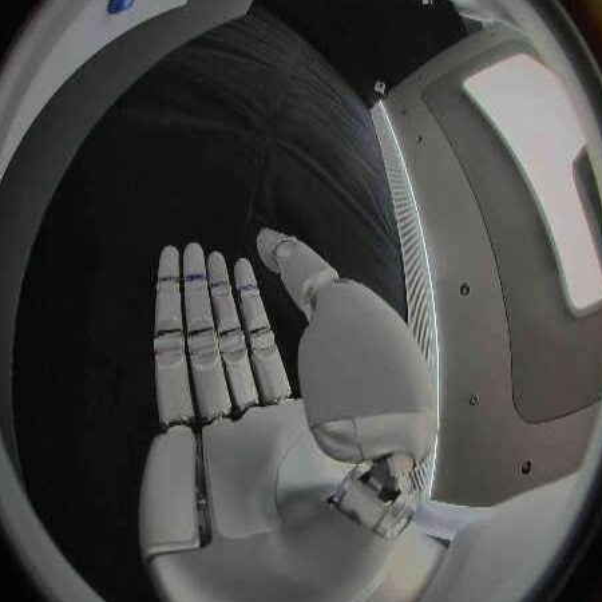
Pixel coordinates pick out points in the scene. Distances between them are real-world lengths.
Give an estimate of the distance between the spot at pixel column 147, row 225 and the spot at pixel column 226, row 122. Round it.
54 cm
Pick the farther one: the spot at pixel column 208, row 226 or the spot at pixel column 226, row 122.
The spot at pixel column 226, row 122
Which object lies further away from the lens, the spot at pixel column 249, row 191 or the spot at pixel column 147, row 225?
The spot at pixel column 249, row 191
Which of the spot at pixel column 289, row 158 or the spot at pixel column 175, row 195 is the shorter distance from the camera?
The spot at pixel column 175, row 195
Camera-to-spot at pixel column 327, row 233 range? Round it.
91 cm
